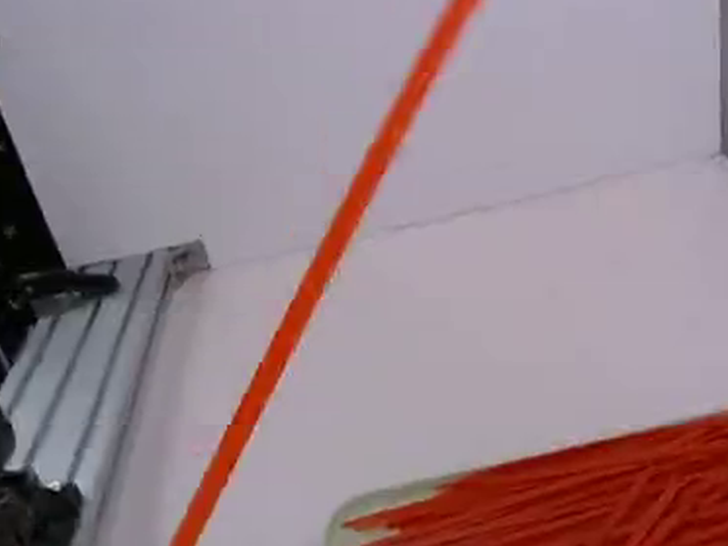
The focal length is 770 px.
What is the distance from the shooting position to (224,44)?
2.535 ft

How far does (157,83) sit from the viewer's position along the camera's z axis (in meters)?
0.786

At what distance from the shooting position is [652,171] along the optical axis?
88.0cm

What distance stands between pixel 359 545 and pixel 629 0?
0.616 m

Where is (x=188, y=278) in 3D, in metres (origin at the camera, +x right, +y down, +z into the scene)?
(-0.196, 0.006, 0.871)

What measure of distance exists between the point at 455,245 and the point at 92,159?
39.5cm

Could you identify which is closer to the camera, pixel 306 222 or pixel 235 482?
pixel 235 482

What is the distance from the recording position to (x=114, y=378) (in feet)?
2.187

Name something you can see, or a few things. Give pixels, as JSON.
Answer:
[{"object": "tie", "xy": [347, 208]}]

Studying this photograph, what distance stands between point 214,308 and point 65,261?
0.200 metres

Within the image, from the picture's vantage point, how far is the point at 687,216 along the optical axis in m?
0.778

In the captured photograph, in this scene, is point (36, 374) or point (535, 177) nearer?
point (36, 374)

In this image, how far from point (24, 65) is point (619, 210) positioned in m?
0.630

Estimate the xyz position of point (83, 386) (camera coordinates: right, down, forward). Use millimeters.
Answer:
(-238, 96, 662)

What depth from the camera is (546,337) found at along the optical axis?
647mm

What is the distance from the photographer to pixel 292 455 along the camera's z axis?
58.4 centimetres

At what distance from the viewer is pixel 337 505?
532mm

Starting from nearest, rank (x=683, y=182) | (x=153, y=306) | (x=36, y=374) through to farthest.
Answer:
(x=36, y=374)
(x=153, y=306)
(x=683, y=182)
